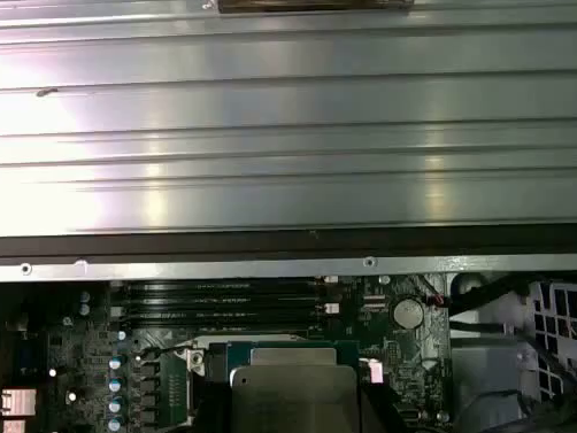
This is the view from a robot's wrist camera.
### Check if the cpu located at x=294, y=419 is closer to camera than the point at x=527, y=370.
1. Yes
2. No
1. Yes

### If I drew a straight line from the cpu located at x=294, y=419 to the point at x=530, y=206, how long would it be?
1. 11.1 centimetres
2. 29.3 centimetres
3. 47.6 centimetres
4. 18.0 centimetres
2. 29.3 centimetres

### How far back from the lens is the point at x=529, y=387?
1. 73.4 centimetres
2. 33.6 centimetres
2. 33.6 centimetres

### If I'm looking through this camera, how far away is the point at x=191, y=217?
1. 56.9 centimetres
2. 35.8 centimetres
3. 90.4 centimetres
2. 35.8 centimetres

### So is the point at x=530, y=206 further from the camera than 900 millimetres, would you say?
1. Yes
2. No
2. No

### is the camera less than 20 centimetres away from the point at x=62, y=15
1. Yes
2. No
2. No

